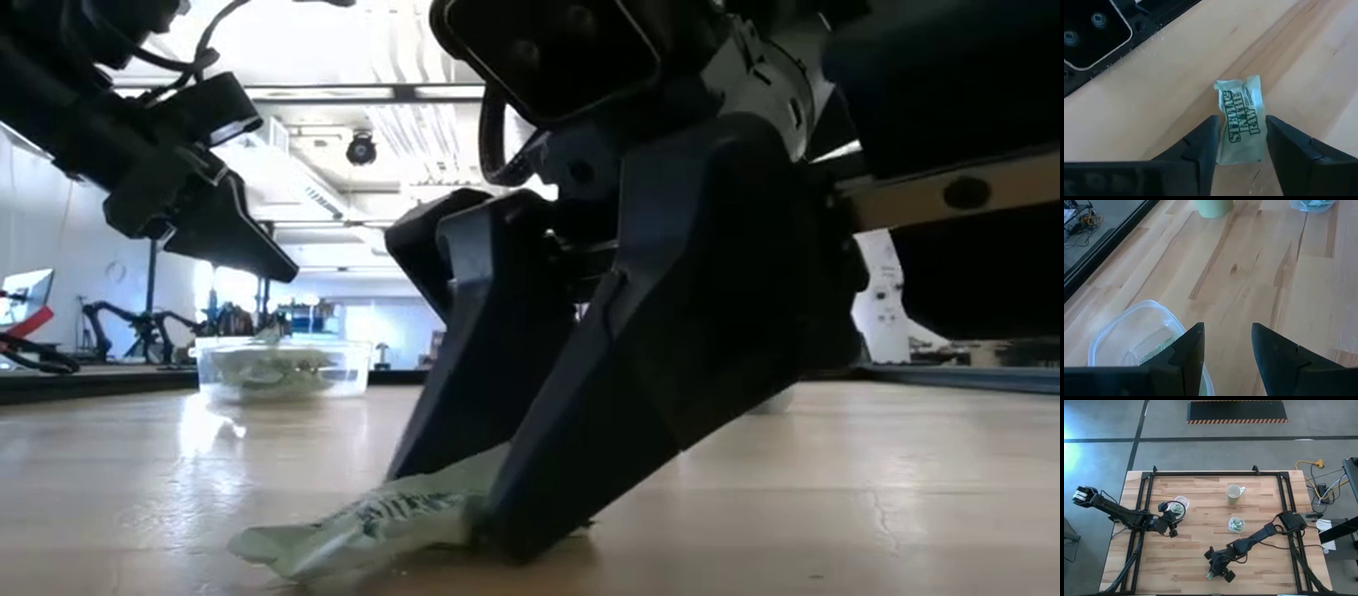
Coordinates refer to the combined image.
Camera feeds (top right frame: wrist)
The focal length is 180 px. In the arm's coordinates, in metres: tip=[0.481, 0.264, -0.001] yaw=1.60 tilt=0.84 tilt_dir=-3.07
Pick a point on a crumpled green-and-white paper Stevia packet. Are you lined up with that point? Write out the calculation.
Crumpled green-and-white paper Stevia packet: at (1241, 126)
Spot straight below the gripper: (1246, 125)
Gap right in the image ≈ -0.003 m
Gap up in the image ≈ -0.003 m
Image right, in the arm's axes = (cos(yaw), sin(yaw)) = (cos(1.60), sin(1.60)) = (-0.029, 1.000)
Image up, in the arm's axes = (-sin(yaw), cos(yaw)) = (-1.000, -0.029)
Move = gap right × image right + gap up × image up = -0.003 × (-0.029, 1.000) + (-0.003) × (-1.000, -0.029) = (0.003, -0.003) m
Target = tip + move = (0.481, 0.264) + (0.003, -0.003) = (0.484, 0.261) m
Length of the move = √(0.003² + (-0.003)²) = 0.004 m
Lined up (within 0.02 m)? 0.004 < 0.02, so yes
